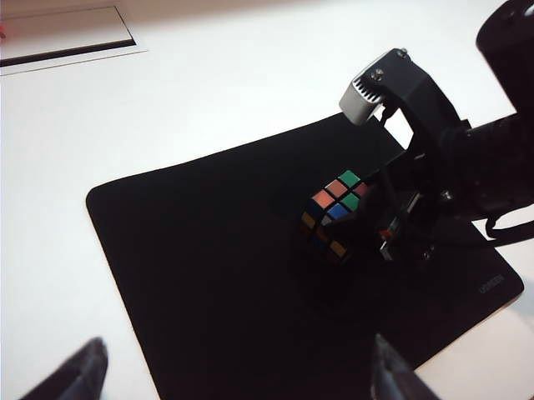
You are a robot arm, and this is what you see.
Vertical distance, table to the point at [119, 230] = 0.0 centimeters
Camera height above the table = 33.1 centimeters
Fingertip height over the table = 23.1 centimeters
